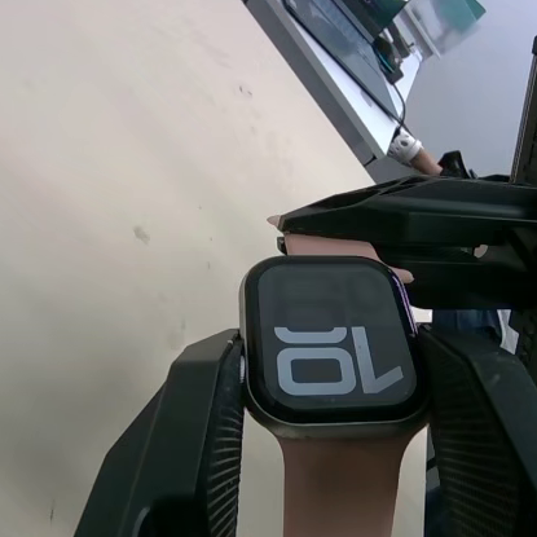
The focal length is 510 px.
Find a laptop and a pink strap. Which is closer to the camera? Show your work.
Laptop: pixel (344, 14), depth ≈ 95.9 cm
Pink strap: pixel (339, 480), depth ≈ 9.3 cm
Comparison: 9.3 < 95.9
Answer: pink strap
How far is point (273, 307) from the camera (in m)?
0.102
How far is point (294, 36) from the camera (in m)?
0.790
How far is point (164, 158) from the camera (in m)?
0.275
